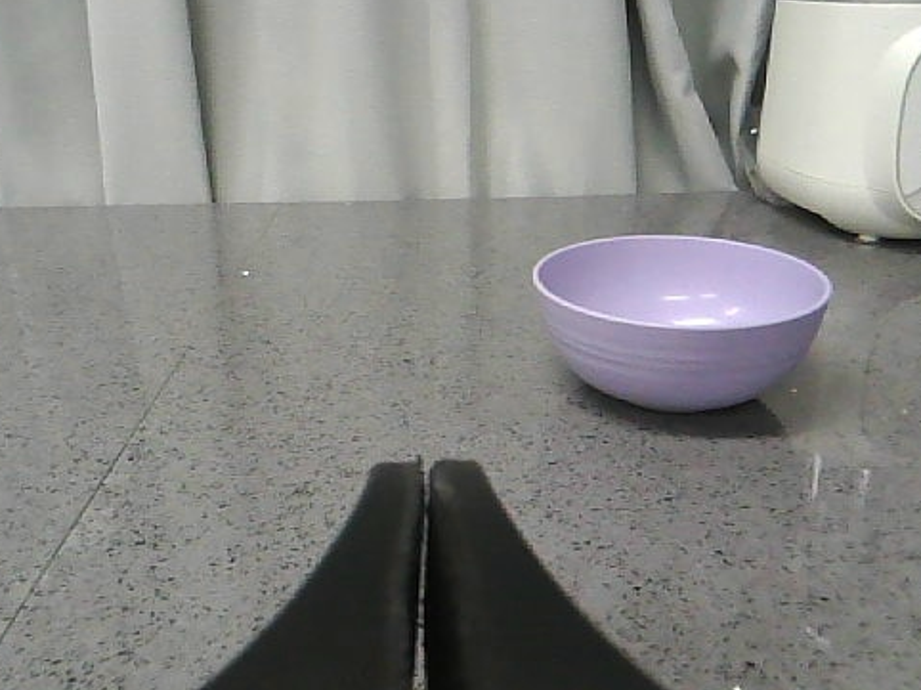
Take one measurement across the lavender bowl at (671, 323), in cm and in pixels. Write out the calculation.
Real span ≈ 11.6 cm
Edges: (545, 323), (820, 323)
Span in the image = 820 − 545 = 275 px
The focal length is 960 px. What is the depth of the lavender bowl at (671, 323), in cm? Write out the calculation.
Distance = focal length × real span ÷ span in the image = 960 × 11.6 ÷ 275 = 40.5 cm
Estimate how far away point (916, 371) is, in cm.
48.6
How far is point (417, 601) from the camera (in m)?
0.090
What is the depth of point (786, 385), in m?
0.471
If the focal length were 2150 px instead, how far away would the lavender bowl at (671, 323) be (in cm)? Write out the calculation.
Distance = focal length × real span ÷ span in the image = 2150 × 11.6 ÷ 275 = 90.7 cm
